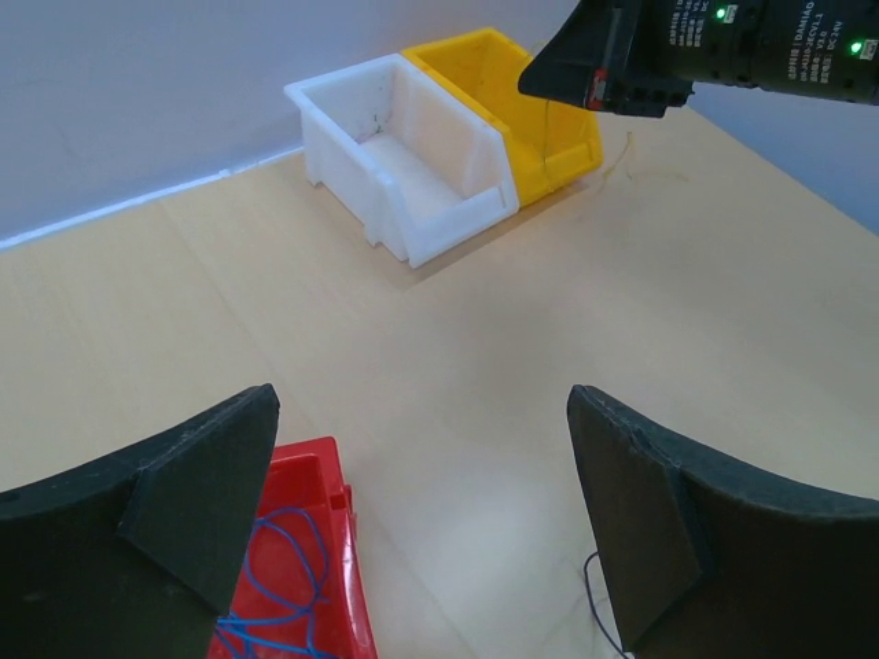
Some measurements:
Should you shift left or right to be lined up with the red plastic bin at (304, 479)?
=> left
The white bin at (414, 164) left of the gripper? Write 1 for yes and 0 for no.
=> 1
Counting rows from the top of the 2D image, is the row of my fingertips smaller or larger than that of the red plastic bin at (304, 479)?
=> smaller
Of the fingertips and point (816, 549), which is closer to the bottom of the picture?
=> point (816, 549)
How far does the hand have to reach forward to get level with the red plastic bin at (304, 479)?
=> 1.6 inches
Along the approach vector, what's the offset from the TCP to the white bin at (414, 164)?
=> 14.7 inches
